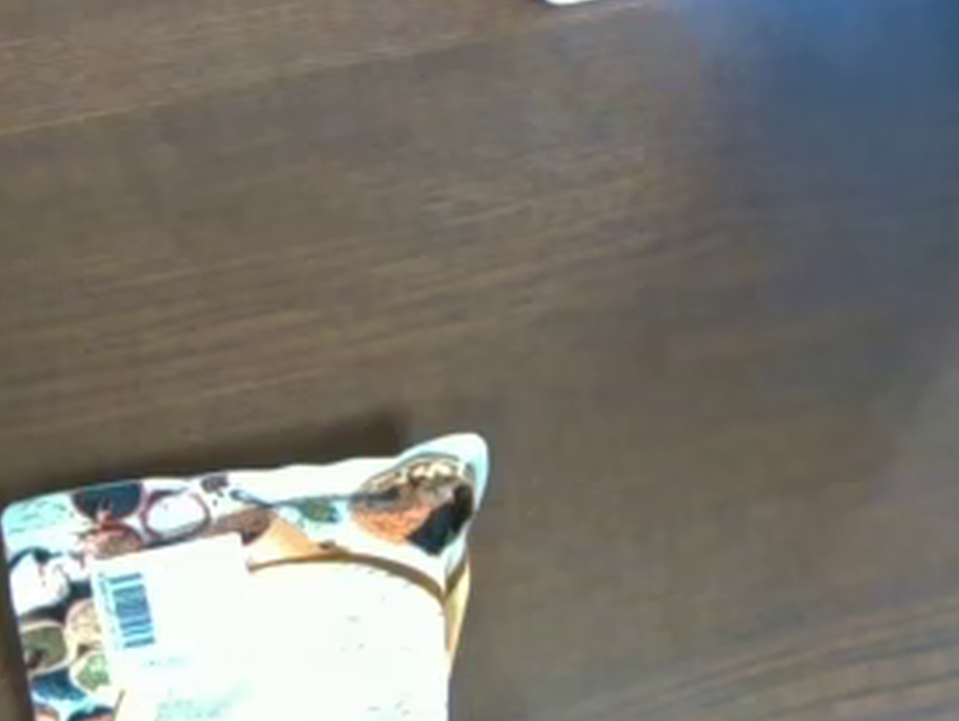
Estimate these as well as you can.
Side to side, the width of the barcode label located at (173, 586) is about 1.7 inches.
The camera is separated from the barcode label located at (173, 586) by 14.1 inches.
